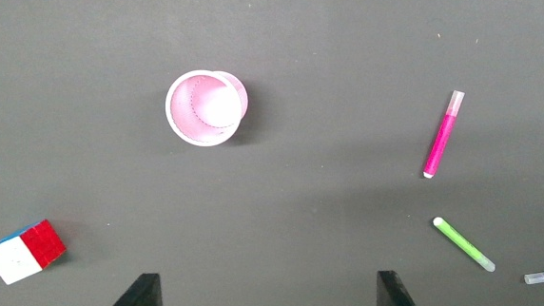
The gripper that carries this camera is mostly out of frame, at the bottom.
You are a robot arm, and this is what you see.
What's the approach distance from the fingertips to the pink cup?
37.3 cm
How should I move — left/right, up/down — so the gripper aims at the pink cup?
11.3 cm left, 11.0 cm up
